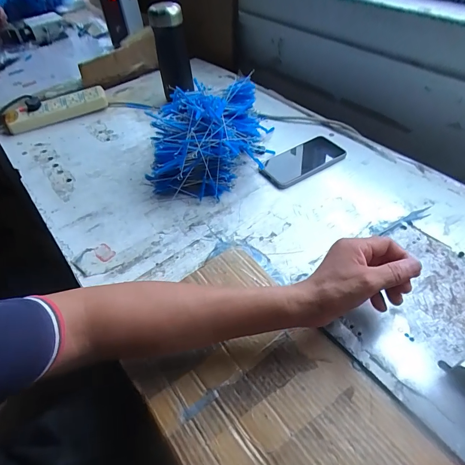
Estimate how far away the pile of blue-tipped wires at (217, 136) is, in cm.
60.5
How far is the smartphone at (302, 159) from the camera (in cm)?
63.2
